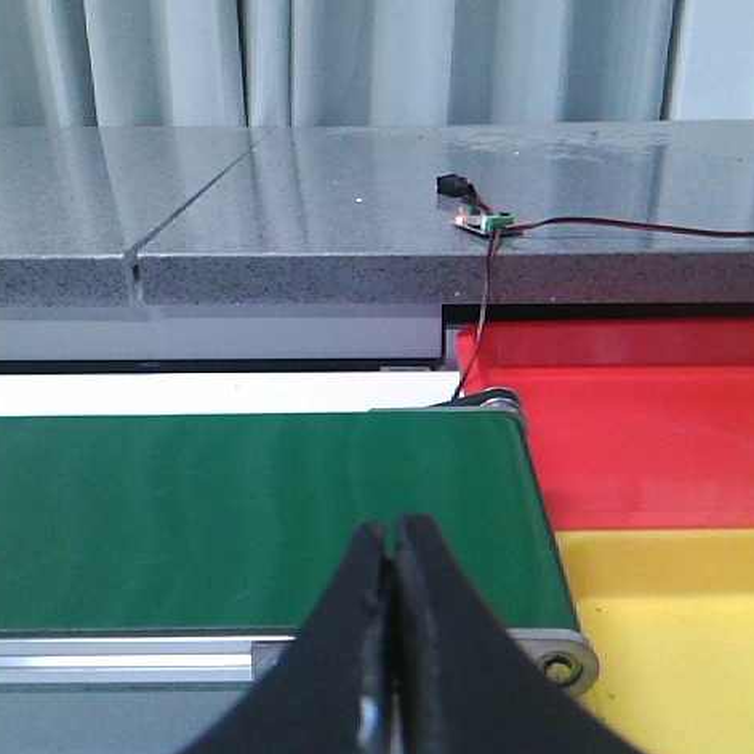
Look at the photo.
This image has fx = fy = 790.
(1) To protect a centred gripper from the yellow plastic tray located at (x=748, y=644), on which side should a bumper pad go, right or left?
Solution: right
(2) If the camera turned toward the yellow plastic tray located at (x=748, y=644) and badly overshot, from which edge of the view would the yellow plastic tray located at (x=748, y=644) leave, left or right?
Solution: left
